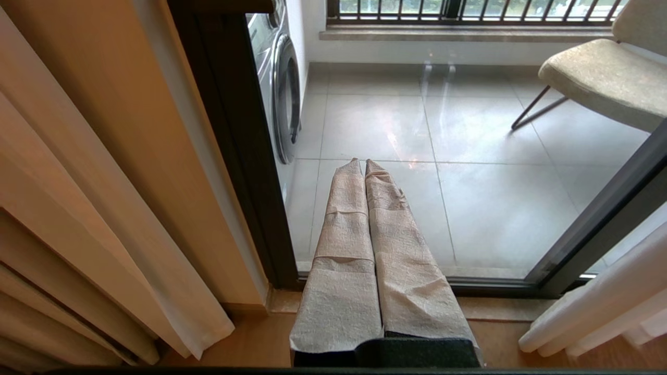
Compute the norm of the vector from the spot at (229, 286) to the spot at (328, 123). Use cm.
103.9 centimetres
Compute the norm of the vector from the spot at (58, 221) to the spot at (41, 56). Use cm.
27.2 centimetres
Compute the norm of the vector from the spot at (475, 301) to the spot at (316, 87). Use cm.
141.8 centimetres
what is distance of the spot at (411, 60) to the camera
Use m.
1.967 metres
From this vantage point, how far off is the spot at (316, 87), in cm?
198.9 centimetres
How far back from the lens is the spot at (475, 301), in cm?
122.9 centimetres
